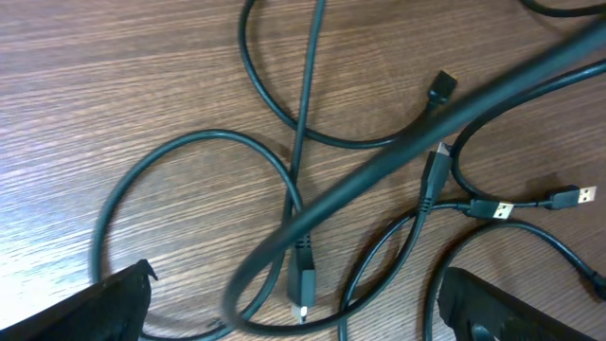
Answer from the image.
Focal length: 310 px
(1) Along the viewing direction, how far away is the plug at (571, 195)?
(A) 0.048 m (B) 0.215 m (C) 0.102 m (D) 0.023 m
Solution: B
(2) Looking at the gripper, is the plug at (571, 195) off to its left or its right?
(A) right (B) left
Solution: A
